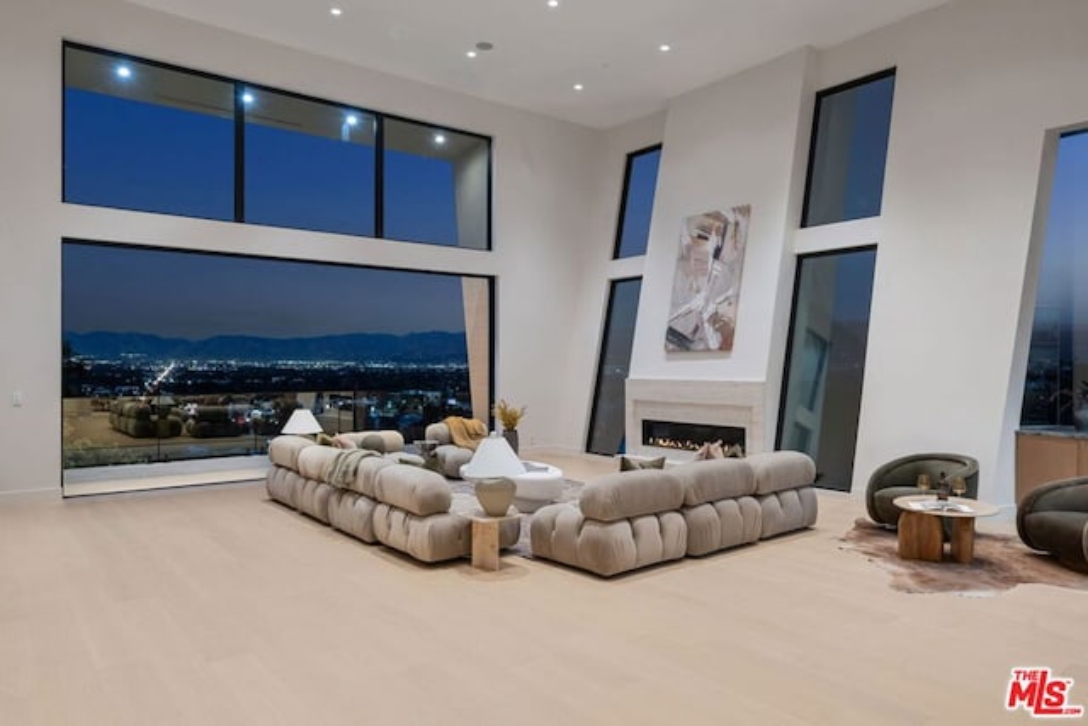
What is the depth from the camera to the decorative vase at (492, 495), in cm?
538.7
